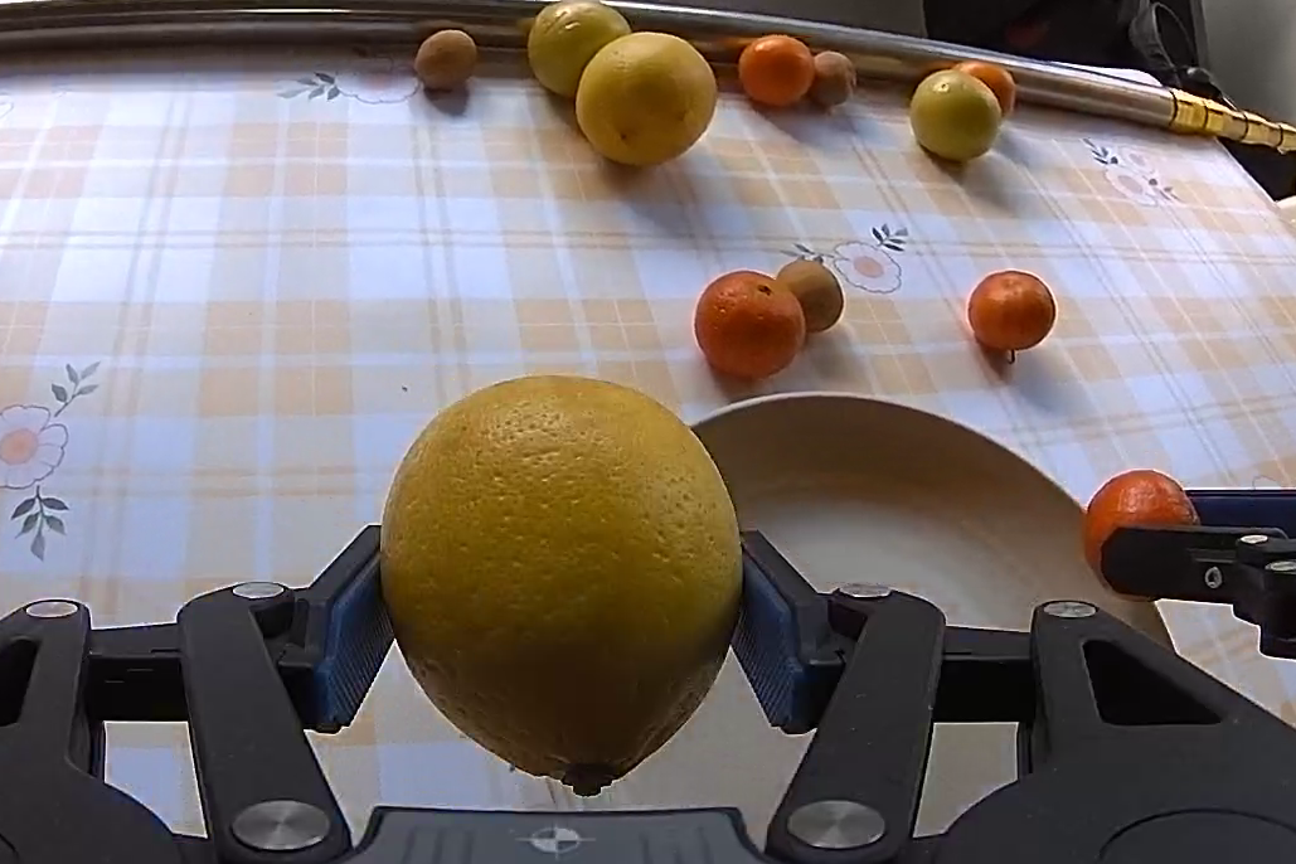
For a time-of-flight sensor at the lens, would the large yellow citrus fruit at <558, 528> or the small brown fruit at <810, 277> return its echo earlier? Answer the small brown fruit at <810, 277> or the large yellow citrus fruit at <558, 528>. The large yellow citrus fruit
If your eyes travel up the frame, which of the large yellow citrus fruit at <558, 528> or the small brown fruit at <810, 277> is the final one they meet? The small brown fruit
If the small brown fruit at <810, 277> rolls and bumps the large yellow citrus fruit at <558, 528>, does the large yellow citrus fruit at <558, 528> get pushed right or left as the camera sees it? Left
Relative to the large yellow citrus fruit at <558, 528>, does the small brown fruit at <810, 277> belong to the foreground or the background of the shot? The background
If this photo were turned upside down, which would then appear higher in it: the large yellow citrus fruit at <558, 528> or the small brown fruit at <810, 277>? The large yellow citrus fruit
